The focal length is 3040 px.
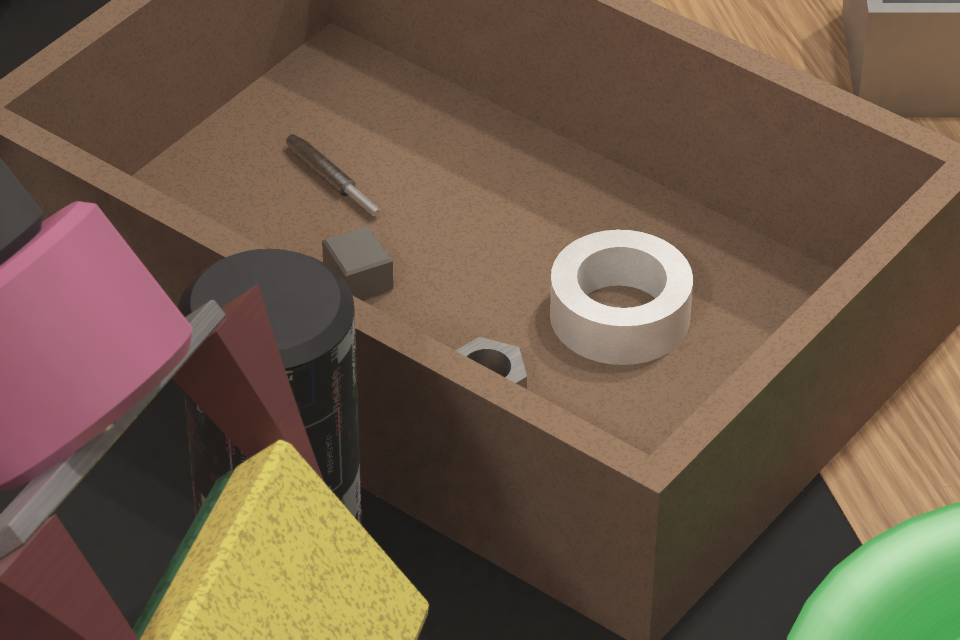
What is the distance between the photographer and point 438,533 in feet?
3.354

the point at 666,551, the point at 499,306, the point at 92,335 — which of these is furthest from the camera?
the point at 499,306

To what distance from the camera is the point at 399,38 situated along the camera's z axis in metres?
1.196

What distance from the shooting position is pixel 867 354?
1.031 metres

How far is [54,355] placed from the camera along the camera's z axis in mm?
719

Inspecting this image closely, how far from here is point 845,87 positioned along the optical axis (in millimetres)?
1194

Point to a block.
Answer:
(360, 262)

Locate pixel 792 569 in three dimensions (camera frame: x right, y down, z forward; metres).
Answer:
(0.104, 0.083, 1.011)

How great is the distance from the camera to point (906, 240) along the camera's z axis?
101.7 centimetres

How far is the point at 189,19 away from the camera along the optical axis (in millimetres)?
1135

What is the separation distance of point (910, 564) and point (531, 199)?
8.94 inches

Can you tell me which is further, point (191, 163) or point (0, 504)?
point (191, 163)

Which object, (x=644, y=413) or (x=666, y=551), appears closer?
(x=666, y=551)

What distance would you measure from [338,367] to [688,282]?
20.8 cm

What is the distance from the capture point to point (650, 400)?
3.489 feet

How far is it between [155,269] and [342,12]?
0.676ft

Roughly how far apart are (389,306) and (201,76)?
13.0 cm

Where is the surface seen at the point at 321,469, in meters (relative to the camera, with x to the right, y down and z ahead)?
(-0.048, 0.046, 0.930)
